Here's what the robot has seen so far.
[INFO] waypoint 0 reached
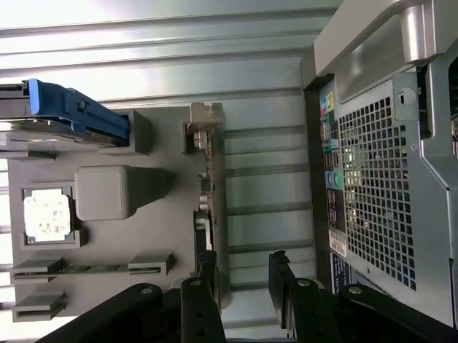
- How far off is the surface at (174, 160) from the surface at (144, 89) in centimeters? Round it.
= 8
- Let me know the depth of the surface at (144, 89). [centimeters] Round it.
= 29
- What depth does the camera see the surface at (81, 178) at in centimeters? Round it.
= 15
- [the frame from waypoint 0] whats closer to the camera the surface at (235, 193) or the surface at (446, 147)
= surface at (446, 147)
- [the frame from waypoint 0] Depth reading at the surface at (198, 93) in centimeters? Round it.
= 29
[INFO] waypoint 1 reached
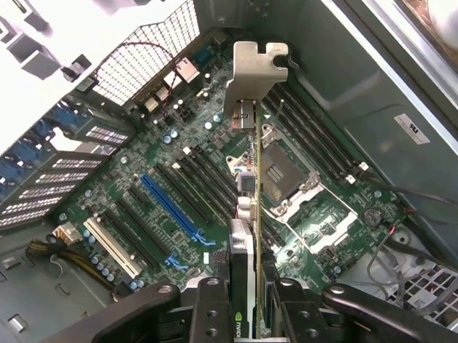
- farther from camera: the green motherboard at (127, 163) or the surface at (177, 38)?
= green motherboard at (127, 163)
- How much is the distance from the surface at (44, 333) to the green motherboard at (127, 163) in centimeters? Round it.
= 18
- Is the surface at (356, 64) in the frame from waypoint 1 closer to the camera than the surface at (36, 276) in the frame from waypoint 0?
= yes
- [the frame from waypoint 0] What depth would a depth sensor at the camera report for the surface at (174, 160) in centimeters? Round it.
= 29
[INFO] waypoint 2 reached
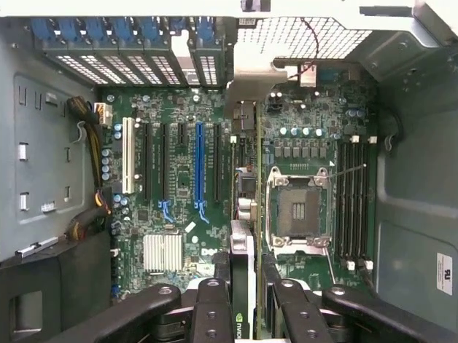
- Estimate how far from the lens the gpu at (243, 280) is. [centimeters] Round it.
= 13
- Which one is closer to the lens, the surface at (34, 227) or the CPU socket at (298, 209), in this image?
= surface at (34, 227)
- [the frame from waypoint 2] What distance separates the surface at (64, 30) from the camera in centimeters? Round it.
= 21
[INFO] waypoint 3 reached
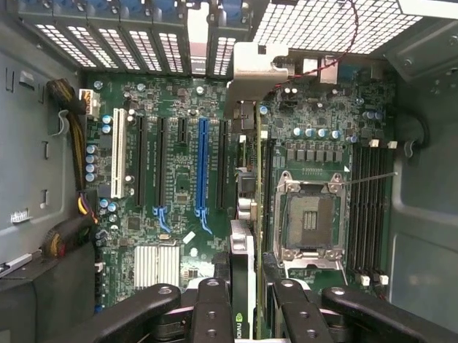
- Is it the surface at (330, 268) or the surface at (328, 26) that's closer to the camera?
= surface at (328, 26)
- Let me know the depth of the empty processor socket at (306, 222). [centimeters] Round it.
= 30
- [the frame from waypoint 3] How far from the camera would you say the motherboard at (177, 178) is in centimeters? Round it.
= 29
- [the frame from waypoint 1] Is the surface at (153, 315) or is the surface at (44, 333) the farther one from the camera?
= surface at (44, 333)
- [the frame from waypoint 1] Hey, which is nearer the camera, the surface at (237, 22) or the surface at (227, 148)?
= surface at (237, 22)
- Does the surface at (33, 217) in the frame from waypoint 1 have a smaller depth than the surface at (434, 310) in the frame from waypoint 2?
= no
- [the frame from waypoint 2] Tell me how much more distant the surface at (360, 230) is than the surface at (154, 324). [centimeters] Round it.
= 24
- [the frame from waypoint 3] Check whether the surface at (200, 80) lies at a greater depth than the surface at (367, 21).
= yes
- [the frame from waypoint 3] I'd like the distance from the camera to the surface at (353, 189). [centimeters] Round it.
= 30
